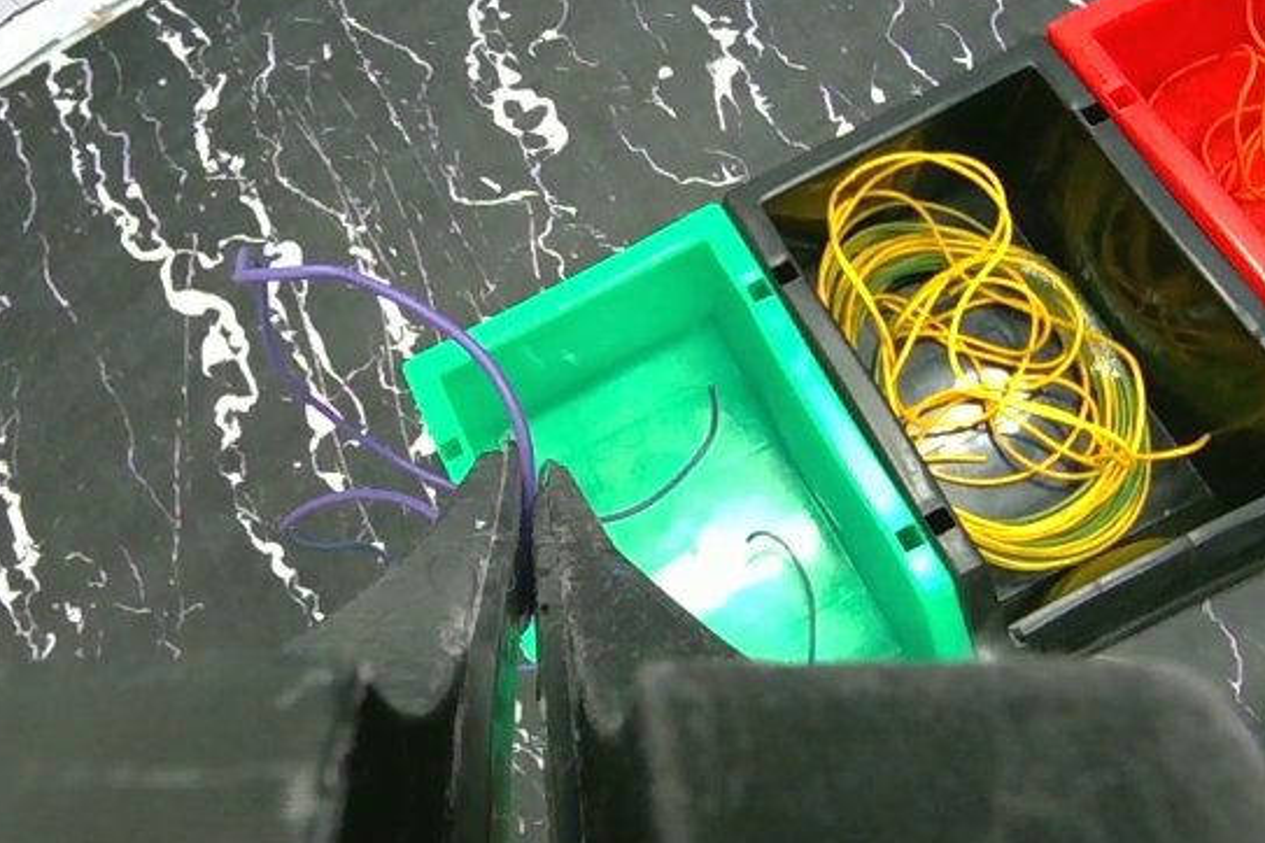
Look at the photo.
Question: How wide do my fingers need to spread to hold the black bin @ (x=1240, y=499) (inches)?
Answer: Best guess: 4.6 inches.

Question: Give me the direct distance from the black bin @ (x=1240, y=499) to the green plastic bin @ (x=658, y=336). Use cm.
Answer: Just about 20.4 centimeters.

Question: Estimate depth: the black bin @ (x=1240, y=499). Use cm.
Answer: Roughly 33.3 centimeters.

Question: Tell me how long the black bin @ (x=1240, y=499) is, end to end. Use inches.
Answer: Looks like 7.1 inches.

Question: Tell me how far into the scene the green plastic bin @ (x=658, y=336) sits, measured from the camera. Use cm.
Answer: Maybe 38.7 centimeters.

